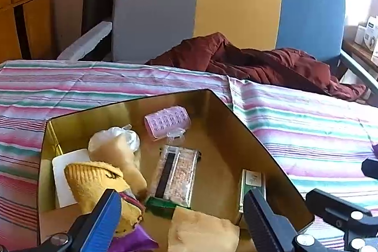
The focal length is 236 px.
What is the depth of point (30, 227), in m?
0.236
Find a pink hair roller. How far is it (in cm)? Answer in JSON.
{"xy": [165, 123], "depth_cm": 36.1}
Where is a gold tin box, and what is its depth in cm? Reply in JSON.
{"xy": [248, 138], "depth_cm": 32.1}
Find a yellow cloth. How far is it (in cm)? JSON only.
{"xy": [95, 180], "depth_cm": 19.3}
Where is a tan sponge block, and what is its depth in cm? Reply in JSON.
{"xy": [202, 241], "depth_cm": 20.4}
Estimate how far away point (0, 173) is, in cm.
29.3
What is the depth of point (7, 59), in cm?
86.7
